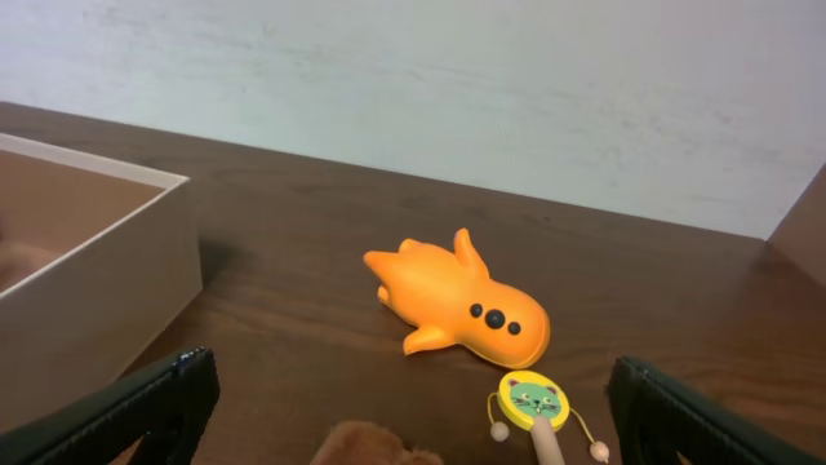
Q: In which direction and by how much should the end effector translate sideways to align with the orange toy, in cm?
A: right 4.2 cm
Q: Tell me the along-axis distance from the gripper's tips to the orange toy. Answer in cm.
A: about 18.0 cm
